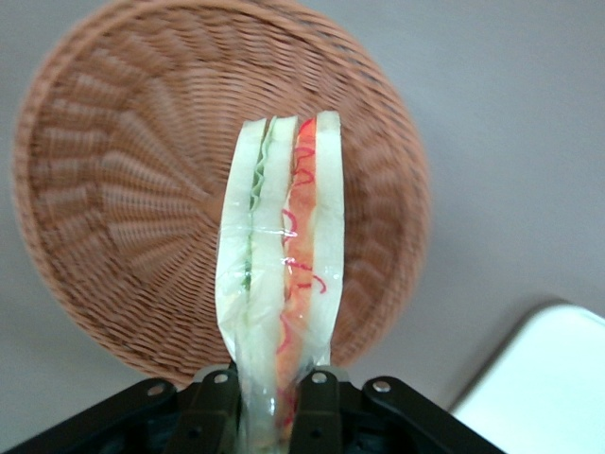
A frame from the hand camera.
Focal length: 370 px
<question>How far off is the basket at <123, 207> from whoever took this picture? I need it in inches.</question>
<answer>Somewhere near 11.9 in.</answer>
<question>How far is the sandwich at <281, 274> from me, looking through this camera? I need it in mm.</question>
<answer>129 mm from the camera.</answer>
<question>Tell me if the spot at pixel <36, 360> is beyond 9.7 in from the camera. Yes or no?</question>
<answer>yes</answer>
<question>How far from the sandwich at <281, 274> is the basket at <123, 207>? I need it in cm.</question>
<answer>About 22.6 cm.</answer>
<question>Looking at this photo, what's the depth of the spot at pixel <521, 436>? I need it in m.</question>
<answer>Roughly 0.356 m from the viewpoint.</answer>
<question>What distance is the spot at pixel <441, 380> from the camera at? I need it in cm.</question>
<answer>Somewhere near 34.5 cm.</answer>
